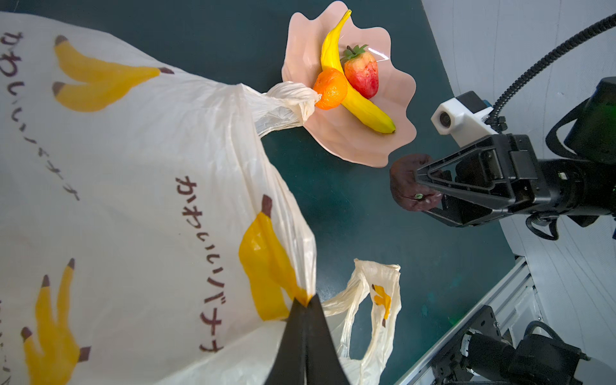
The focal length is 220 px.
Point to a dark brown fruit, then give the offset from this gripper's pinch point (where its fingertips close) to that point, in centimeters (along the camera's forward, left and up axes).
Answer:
(403,186), offset (13.9, -10.7, 5.2)

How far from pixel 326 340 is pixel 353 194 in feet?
1.010

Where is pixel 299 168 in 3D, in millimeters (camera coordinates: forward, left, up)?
(331, 10, 27)

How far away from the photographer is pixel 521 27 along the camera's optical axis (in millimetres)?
466

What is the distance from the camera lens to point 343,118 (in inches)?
14.71

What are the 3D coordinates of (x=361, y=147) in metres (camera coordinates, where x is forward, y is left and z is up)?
(0.361, -0.093, 0.064)

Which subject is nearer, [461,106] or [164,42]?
[461,106]

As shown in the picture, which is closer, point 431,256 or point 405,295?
point 405,295

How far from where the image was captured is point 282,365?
0.061 metres

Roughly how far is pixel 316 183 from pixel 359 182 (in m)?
0.085

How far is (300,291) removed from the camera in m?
0.087

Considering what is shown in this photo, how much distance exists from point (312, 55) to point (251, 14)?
114 millimetres

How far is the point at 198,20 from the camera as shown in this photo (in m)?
0.305

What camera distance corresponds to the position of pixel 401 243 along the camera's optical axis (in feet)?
1.286

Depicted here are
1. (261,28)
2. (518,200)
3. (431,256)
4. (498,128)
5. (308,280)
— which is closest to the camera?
(308,280)

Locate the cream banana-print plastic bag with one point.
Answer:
[133, 200]

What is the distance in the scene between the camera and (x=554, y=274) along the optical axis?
0.509m

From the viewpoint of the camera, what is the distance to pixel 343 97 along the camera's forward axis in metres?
0.339

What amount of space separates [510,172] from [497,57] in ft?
1.628
